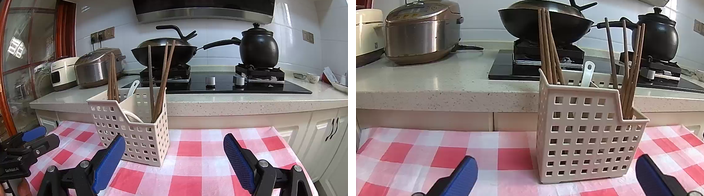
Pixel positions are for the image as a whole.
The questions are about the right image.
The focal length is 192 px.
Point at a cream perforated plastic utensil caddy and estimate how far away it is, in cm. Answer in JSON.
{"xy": [585, 138], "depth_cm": 23.7}
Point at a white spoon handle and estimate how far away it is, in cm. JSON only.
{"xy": [587, 74], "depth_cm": 28.2}
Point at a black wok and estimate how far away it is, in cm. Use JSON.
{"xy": [522, 22], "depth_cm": 48.2}
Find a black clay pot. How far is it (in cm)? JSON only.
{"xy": [659, 36], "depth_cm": 63.5}
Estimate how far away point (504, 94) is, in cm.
32.1
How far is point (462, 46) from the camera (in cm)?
70.3
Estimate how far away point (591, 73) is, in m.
0.28
